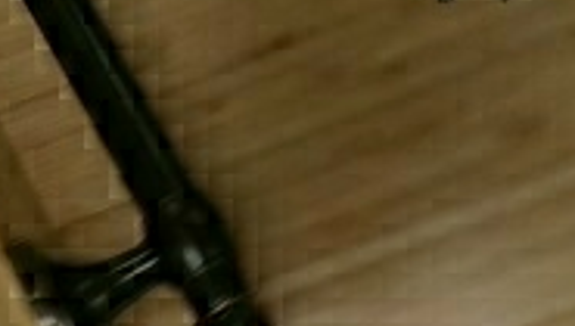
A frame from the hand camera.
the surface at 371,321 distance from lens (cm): 37
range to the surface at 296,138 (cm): 39
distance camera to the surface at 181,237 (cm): 32
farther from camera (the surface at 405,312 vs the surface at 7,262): surface at 405,312
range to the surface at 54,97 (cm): 40
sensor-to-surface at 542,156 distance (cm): 38
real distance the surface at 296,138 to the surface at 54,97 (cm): 10
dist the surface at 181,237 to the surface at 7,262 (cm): 6
